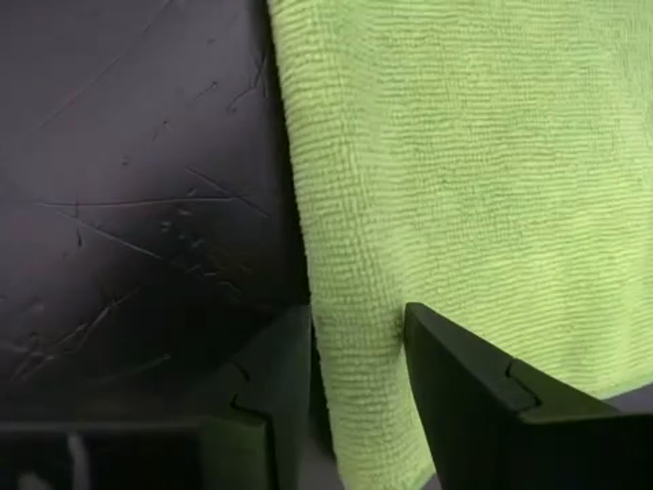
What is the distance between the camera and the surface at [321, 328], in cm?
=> 11.2 cm
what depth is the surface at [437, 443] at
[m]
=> 0.085 m
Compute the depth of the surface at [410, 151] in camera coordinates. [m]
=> 0.123 m
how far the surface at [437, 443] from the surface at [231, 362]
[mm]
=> 43 mm
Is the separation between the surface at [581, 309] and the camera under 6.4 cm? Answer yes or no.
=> no
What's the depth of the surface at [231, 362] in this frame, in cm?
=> 7.3 cm
